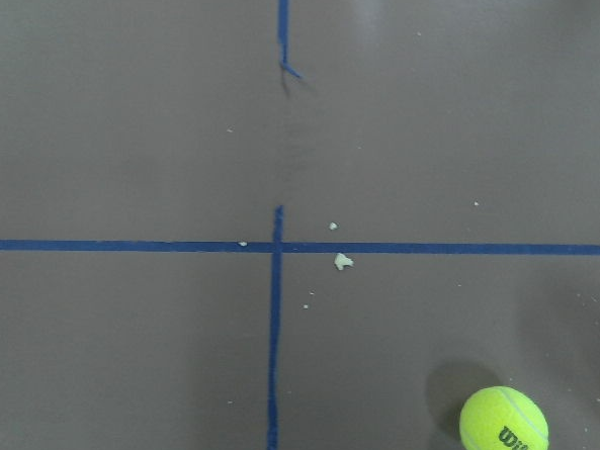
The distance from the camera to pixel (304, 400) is 422 mm.
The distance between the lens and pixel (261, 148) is 443 mm.
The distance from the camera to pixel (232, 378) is 423 mm.
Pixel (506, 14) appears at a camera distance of 457 mm.
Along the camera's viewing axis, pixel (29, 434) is 416 mm out.
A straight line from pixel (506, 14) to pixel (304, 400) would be 415 mm long.
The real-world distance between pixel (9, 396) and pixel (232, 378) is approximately 199 mm.
